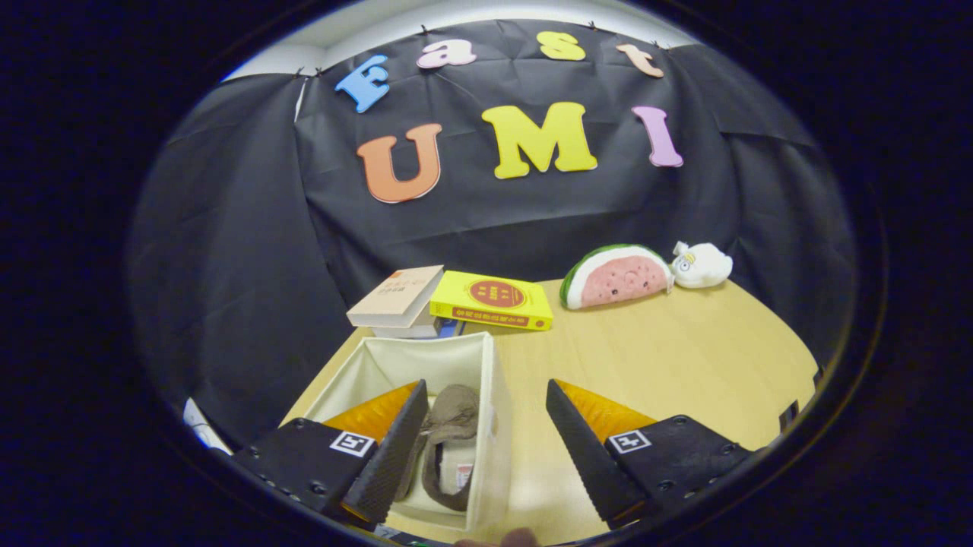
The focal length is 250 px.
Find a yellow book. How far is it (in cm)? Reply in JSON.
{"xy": [492, 301], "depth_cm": 53.6}
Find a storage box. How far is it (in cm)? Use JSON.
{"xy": [486, 380], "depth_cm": 21.5}
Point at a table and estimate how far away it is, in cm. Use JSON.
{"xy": [684, 357], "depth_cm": 33.0}
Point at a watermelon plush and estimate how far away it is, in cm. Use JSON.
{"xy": [616, 275], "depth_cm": 53.3}
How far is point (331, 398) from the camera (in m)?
0.207
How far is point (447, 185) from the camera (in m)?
0.766
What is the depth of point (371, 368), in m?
0.303
